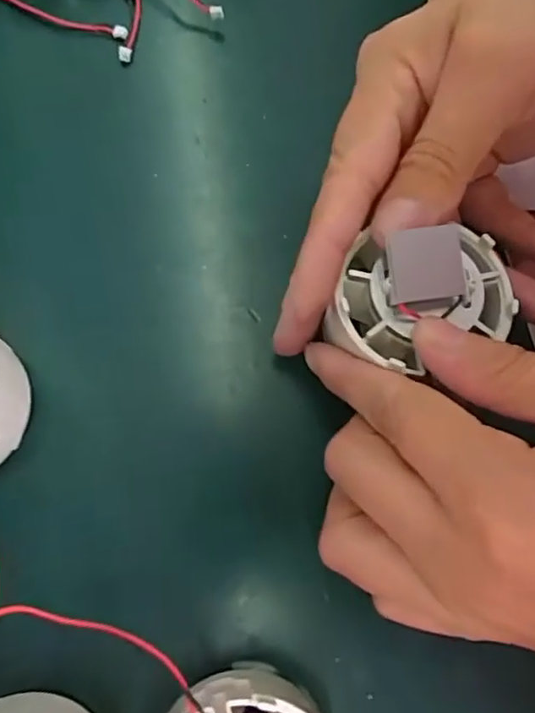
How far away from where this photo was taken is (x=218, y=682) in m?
0.147

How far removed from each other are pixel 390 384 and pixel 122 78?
0.168 meters

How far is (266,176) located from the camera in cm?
21.4

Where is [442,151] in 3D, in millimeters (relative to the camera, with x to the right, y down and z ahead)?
(48, -56, 154)

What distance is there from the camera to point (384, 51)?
16.3 centimetres

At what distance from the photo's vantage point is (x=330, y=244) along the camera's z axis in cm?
15.8

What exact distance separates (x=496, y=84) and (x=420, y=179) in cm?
2.9

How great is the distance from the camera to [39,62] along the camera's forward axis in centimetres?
23.1

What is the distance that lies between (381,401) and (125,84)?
0.168 m

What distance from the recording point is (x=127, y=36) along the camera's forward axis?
0.758 feet

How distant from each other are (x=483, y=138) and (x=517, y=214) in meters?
0.050

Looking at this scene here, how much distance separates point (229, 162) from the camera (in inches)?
8.50

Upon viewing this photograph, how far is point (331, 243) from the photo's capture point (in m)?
0.158

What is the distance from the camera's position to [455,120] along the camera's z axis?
0.495 ft

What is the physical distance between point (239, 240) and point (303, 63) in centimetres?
8.7

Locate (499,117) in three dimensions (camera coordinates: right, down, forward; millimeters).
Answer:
(61, -63, 150)

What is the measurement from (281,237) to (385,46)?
0.070m

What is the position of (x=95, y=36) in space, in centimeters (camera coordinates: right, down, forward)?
(-7.0, -13.2, 23.3)
